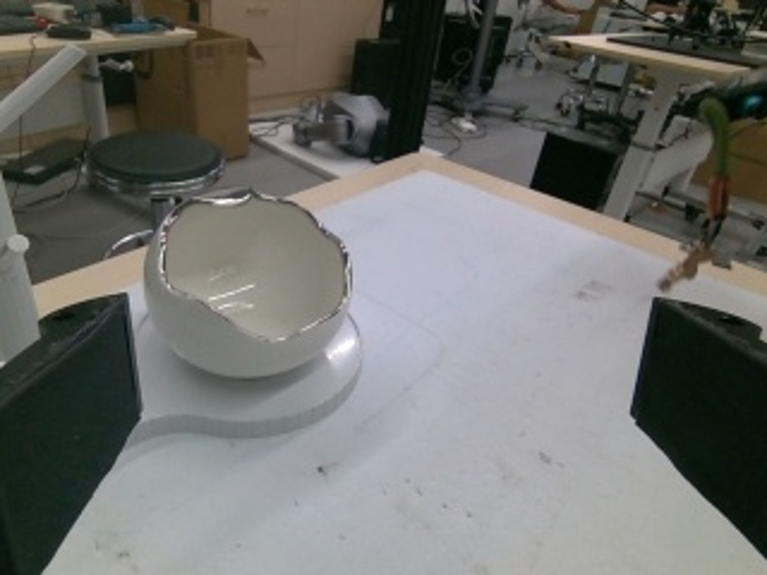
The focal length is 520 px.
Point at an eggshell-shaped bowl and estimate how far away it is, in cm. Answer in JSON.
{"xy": [245, 271], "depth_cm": 38.0}
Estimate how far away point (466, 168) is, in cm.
82.8
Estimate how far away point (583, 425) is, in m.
0.360
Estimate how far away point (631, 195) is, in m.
1.989
